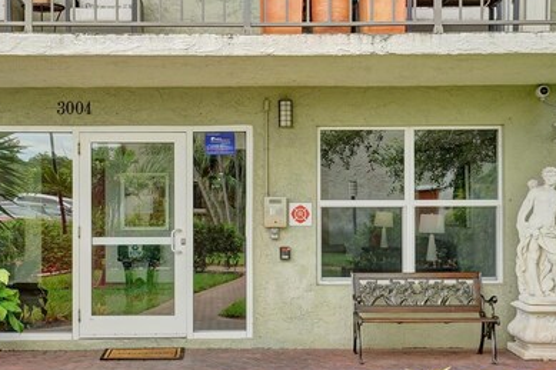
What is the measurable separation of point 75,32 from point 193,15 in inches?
53.7

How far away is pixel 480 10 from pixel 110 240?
476 centimetres

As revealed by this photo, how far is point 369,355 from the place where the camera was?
7.60 m

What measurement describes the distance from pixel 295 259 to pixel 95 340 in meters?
2.54

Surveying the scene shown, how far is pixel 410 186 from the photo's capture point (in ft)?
26.5

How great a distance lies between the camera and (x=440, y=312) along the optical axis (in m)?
7.41

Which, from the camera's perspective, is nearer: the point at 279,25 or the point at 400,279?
the point at 279,25

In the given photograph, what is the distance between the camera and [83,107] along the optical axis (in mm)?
7794

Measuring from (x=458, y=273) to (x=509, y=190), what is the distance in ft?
3.96

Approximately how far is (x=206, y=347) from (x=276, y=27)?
3.71m

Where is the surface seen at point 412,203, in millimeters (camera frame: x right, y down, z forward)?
(1563, 221, 8055)

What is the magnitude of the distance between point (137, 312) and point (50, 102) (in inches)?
105

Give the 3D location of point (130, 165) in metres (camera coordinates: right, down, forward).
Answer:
(-1.74, -0.24, 7.93)

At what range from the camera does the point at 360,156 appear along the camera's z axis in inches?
318

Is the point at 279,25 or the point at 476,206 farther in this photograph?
the point at 476,206

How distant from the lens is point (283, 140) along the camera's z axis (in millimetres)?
7952

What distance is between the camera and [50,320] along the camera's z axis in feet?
25.6

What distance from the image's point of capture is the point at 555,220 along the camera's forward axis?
754 centimetres

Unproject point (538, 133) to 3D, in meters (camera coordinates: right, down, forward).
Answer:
(3.01, -0.59, 8.14)

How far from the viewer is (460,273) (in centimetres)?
769
